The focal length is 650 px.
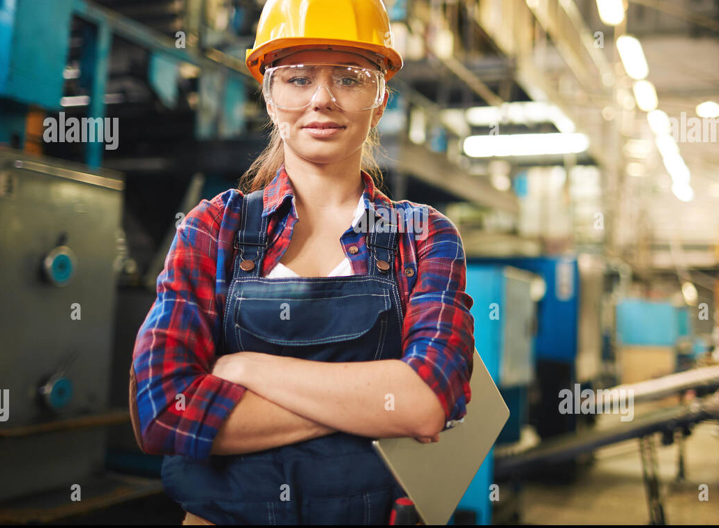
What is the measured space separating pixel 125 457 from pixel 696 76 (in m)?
15.1

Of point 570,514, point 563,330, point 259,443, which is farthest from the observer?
point 563,330

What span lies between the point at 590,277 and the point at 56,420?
5.33 meters

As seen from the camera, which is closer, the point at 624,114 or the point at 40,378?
the point at 40,378

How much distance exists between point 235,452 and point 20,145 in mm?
2976

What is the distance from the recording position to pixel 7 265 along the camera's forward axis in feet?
10.7

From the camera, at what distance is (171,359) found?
4.06 ft

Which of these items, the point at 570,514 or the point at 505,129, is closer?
the point at 570,514

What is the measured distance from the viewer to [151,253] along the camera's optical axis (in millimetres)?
5558

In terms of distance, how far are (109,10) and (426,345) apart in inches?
162

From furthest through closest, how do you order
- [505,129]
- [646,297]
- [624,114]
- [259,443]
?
[646,297]
[624,114]
[505,129]
[259,443]

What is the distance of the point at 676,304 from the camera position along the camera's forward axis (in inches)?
532

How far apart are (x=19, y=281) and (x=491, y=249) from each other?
5334 millimetres

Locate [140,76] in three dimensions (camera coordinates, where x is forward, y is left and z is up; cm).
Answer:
(471, 156, 135)

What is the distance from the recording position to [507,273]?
4113 millimetres

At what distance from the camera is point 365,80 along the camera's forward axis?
137cm

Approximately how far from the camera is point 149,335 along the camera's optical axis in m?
1.26

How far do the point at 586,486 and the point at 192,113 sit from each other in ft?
15.7

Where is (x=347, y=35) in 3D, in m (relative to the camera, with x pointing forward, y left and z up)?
(1.33, 0.02, 0.47)

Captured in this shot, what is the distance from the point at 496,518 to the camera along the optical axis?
4101 mm

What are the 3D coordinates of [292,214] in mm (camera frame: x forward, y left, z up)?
(1403, 143, 106)

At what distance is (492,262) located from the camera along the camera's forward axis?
21.9ft

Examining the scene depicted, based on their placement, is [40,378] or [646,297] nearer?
[40,378]
